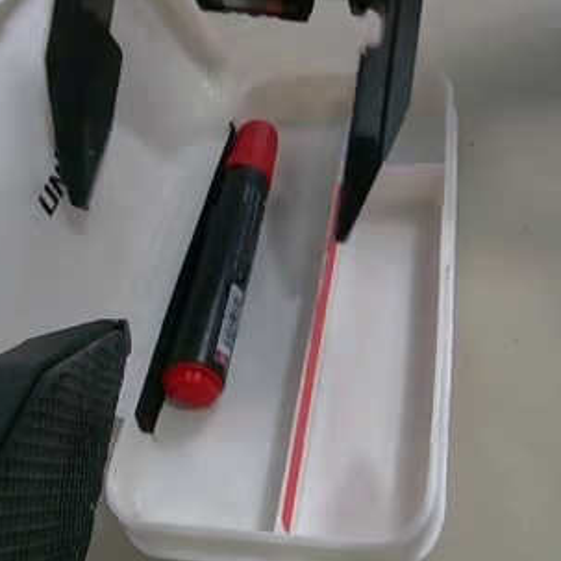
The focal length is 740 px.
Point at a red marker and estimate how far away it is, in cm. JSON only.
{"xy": [217, 269], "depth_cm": 23.0}
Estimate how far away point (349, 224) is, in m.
0.21
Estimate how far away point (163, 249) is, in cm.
24.5
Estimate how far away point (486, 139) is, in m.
0.28
